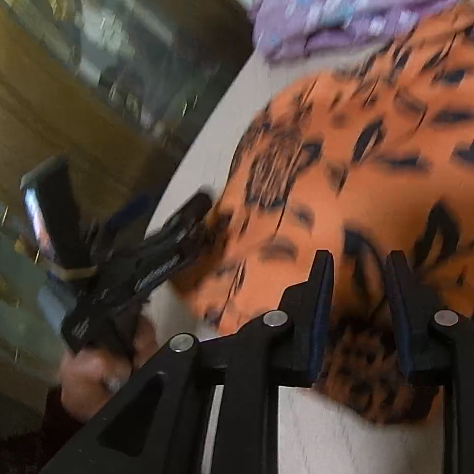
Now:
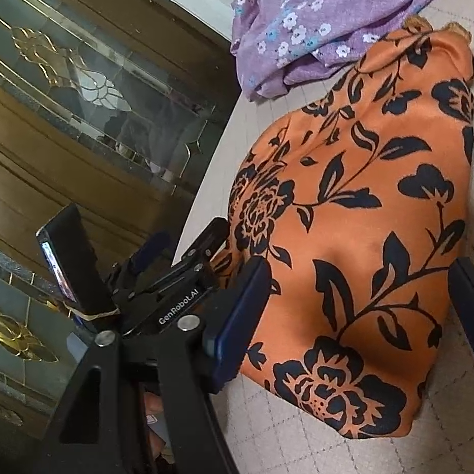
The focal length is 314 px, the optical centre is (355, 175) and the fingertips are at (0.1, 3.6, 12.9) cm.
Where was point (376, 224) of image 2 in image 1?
[421, 193]
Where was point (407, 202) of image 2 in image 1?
[457, 174]
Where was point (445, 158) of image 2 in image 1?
out of view
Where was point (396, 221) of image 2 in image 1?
[444, 192]
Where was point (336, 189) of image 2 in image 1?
[375, 153]
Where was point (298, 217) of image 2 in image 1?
[326, 178]
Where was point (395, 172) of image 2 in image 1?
[444, 143]
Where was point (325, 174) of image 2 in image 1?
[362, 136]
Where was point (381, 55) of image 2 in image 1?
[433, 30]
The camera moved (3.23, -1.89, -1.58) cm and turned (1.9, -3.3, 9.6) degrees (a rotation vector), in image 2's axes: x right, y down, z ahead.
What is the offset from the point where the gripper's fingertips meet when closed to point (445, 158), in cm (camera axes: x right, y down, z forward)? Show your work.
Match in image 1: out of view, so can't triangulate
Depth ~ 16.6 cm
Right of the camera = (x - centre x) * depth / focal length = (445 - 355) * 16.6 / 314 = 4.8 cm
Down from the camera = (y - centre y) * depth / focal length = (158 - 175) * 16.6 / 314 = -0.9 cm
From the fingertips = (right, down, depth) - fingertips = (4.8, -0.9, 16.6) - (0.1, 3.6, 12.9) = (4.7, -4.5, 3.7) cm
Between the fingers? no
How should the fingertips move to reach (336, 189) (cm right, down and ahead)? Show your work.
Match in image 1: (375, 153)
Lens distortion: small
Corrected for the turn = (375, 153) rotated by (-1.9, 3.3, -9.6) degrees = (390, 159)
Parallax in x = 390 - 336 = 54 px
Pixels from centre = 390 - 355 = 35 px
Depth = (focal length * move right - pixels from centre * move ahead) / parallax = (314 * 3.23 - 35 * (-1.58)) / 54 = (1014.22 - (-55.3)) / 54 = 1069.52 / 54 = 19.8 cm
Right of the camera = (x - centre x) * depth / focal length = (336 - 355) * 19.8 / 314 = -1.2 cm
Down from the camera = (y - centre y) * depth / focal length = (189 - 175) * 19.8 / 314 = 0.9 cm
From the fingertips = (right, down, depth) - fingertips = (-1.2, 0.9, 19.8) - (0.1, 3.6, 12.9) = (-1.3, -2.7, 6.9) cm
Between the fingers? no
